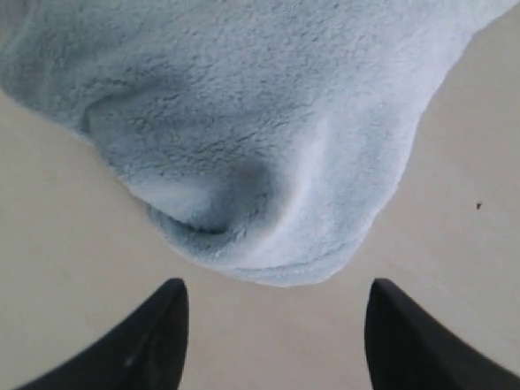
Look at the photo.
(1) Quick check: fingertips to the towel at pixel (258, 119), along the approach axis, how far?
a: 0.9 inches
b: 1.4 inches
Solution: b
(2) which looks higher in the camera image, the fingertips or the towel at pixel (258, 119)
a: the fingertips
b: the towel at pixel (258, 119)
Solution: b
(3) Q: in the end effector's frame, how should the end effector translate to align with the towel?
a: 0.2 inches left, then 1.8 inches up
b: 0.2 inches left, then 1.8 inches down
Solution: a
